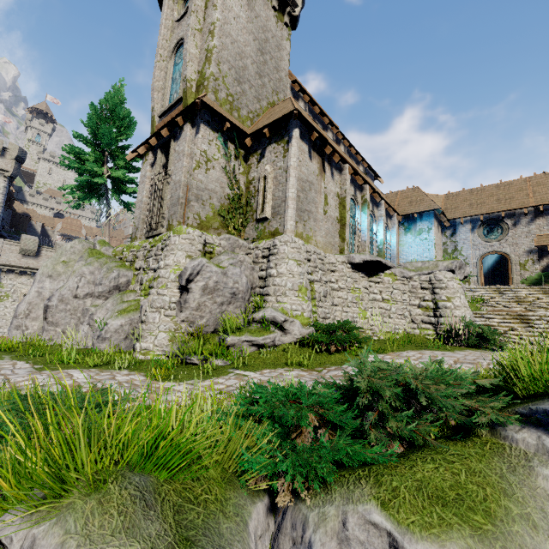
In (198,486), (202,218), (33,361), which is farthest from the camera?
(202,218)

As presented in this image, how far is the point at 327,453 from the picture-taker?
9.90 feet

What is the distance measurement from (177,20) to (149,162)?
28.4ft

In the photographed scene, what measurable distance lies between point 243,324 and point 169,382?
11.0 feet

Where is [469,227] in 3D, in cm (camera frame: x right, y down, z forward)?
(1620, -388, 2278)

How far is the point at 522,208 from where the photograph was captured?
20.8 metres

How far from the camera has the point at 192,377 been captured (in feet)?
23.0

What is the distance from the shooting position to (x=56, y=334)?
11.5 metres

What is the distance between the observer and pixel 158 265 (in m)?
10.7

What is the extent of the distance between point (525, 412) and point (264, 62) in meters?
19.6

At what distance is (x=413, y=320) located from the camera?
534 inches

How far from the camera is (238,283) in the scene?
391 inches

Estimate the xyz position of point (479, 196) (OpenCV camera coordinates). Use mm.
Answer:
(17550, -6733, 23547)

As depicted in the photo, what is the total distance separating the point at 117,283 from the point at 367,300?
39.4ft

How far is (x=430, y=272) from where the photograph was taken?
45.9ft

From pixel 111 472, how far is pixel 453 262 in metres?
15.7

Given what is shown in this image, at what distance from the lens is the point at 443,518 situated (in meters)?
2.44

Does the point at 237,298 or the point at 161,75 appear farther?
the point at 161,75

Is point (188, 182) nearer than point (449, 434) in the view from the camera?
No

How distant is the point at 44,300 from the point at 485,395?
1821 centimetres

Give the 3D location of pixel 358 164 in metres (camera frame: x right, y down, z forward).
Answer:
(7.94, -10.46, 26.05)

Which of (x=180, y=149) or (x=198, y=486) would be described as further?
(x=180, y=149)

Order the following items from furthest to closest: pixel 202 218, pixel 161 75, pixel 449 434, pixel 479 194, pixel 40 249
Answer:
pixel 40 249 > pixel 479 194 > pixel 161 75 > pixel 202 218 > pixel 449 434
